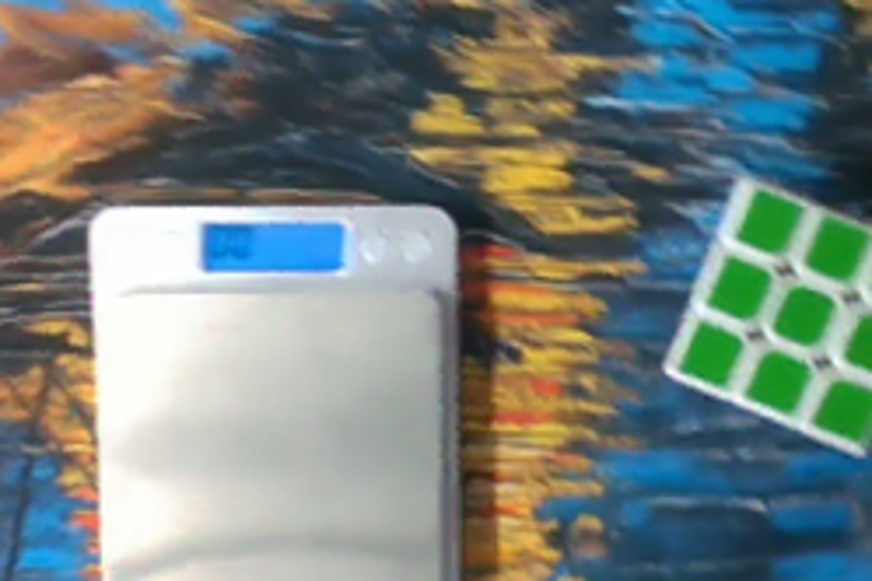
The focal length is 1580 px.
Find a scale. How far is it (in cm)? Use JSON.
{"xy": [278, 309], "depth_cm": 44.7}
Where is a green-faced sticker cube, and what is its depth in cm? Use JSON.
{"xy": [814, 295], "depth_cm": 39.9}
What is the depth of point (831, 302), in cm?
39.9
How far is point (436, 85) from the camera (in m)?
0.447
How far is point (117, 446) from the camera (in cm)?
45.5
